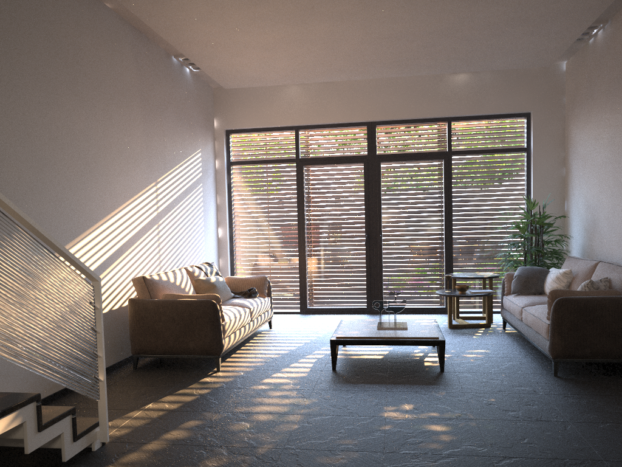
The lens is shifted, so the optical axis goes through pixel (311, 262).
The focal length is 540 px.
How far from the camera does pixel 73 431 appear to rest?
10.1 feet

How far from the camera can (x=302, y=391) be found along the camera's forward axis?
438 centimetres

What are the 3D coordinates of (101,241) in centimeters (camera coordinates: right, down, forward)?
(-198, -20, 506)

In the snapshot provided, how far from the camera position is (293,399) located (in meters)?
4.18

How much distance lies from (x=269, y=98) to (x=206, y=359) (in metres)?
4.40

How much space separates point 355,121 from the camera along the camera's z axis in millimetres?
8028

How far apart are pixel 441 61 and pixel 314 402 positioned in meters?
4.87

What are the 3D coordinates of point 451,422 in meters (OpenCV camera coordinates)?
(0.94, 1.07, 3.60)

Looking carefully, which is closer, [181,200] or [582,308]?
[582,308]

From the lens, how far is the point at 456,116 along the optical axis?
7.87 m

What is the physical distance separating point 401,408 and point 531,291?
3038mm

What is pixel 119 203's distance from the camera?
543 cm

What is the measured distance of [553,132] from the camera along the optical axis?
7.61 metres

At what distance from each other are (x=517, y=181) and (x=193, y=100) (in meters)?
4.80

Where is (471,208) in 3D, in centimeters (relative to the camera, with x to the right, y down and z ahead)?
(239, -82, 802)

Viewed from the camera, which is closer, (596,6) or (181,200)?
(596,6)

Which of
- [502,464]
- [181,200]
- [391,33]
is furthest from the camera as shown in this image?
[181,200]

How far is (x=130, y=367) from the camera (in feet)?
17.5

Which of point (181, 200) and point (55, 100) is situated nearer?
point (55, 100)

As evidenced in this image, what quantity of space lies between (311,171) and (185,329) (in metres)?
4.05

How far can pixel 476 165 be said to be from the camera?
26.1ft

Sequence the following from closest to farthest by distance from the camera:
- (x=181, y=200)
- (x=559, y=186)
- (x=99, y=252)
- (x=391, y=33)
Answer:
(x=99, y=252) < (x=391, y=33) < (x=181, y=200) < (x=559, y=186)

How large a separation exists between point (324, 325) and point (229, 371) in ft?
8.13
